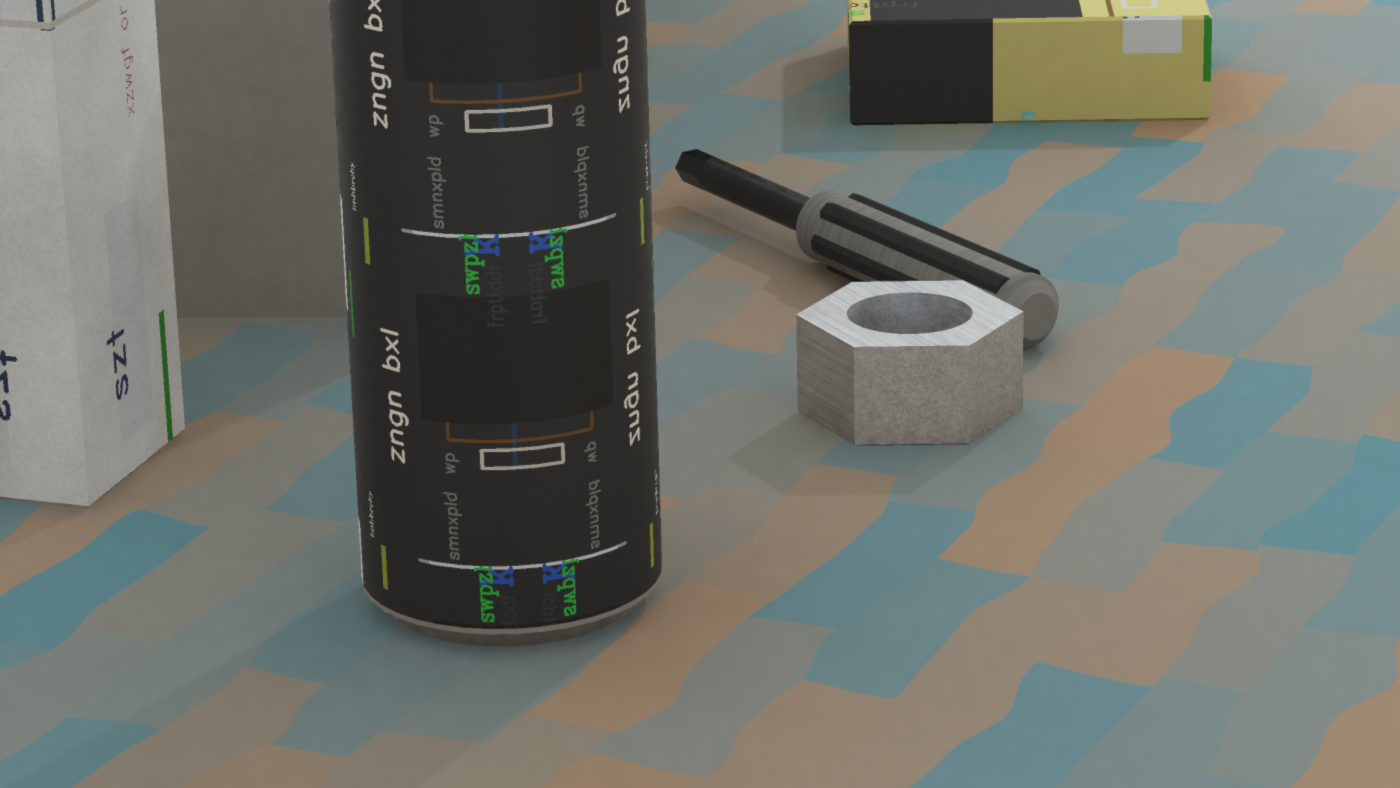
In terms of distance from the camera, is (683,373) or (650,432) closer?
(650,432)

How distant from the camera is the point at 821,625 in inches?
28.38

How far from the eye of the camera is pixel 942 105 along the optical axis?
100.0cm

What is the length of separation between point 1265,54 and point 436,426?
16.19 inches

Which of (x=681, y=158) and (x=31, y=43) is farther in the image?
(x=681, y=158)

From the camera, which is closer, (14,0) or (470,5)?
(470,5)

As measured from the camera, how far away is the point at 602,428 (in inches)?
27.73

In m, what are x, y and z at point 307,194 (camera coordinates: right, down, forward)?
(-0.082, -0.042, 0.871)

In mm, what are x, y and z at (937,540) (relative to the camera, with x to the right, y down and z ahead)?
(43, 27, 756)

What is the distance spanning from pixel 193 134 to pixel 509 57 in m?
0.21

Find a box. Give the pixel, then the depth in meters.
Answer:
[1028,61], 0.996 meters

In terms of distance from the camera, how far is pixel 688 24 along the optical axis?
1.09 meters

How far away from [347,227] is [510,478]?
0.05 m

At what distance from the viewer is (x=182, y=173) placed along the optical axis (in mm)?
871

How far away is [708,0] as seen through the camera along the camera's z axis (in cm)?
111.6

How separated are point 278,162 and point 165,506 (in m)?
0.11

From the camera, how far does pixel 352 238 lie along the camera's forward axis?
701 millimetres

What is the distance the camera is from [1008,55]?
99.6cm
